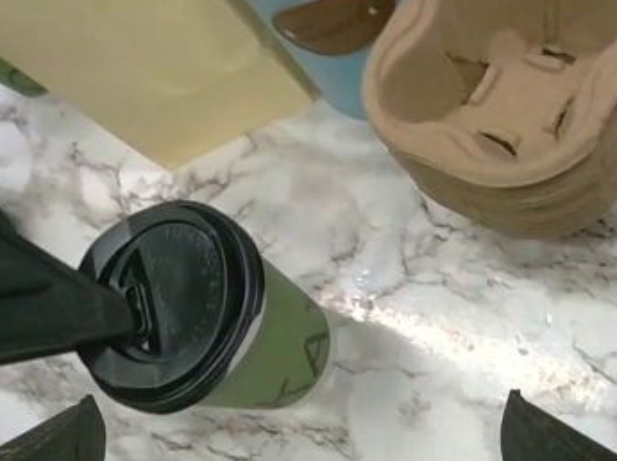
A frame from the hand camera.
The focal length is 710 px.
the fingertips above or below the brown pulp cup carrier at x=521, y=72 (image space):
Below.
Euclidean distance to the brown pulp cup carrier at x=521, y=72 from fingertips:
22.4cm.
